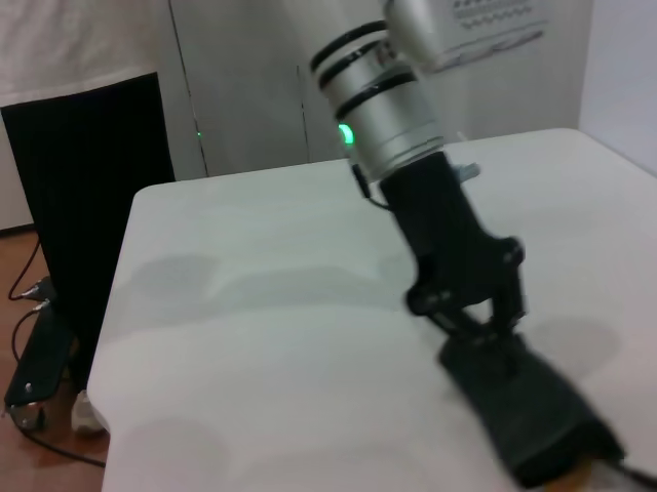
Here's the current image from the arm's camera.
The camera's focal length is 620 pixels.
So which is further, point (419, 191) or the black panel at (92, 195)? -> The black panel at (92, 195).
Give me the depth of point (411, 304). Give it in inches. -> About 14.8 inches.
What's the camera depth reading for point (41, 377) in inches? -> About 55.6 inches.
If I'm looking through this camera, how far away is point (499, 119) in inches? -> About 56.5 inches.
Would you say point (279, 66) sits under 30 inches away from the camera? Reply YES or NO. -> NO.
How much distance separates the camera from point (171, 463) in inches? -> About 15.7 inches.
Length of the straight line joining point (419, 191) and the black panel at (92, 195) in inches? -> About 39.4 inches.
